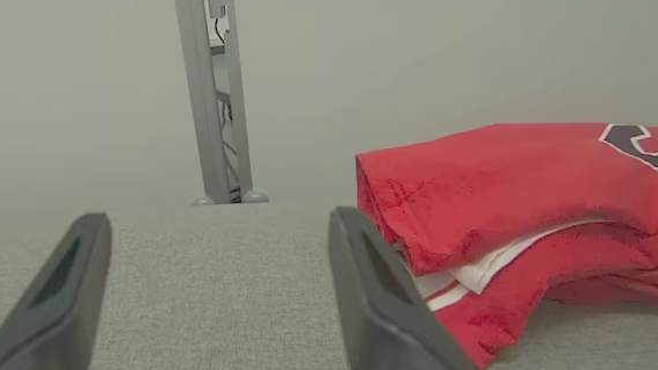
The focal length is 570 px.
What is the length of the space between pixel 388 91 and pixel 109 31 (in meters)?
0.353

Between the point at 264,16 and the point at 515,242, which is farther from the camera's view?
the point at 264,16

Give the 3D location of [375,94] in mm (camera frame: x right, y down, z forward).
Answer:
(56, -113, 732)

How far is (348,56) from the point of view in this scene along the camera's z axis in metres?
0.708

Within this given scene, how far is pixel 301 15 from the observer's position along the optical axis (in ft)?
2.238

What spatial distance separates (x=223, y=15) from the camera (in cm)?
67.8

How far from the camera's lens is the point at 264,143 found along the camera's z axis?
2.483 feet

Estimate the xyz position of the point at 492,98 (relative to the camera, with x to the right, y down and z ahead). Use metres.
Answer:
(0.194, -0.107, 0.738)

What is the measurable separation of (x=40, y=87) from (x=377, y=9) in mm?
435

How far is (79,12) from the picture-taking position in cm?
64.1

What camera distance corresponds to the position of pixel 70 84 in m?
0.680

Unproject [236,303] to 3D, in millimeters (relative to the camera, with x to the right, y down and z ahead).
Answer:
(-58, 73, 358)

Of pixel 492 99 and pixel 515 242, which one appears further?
pixel 492 99

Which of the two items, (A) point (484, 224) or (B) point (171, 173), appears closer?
(A) point (484, 224)

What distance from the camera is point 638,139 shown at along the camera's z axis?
38.4 centimetres

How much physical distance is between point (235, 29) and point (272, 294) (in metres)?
0.418

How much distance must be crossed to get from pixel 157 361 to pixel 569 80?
1.973 ft

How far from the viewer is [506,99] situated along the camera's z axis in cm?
73.8

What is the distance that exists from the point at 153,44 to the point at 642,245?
21.23 inches

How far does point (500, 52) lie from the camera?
71.3 cm

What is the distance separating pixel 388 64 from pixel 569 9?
20.5cm
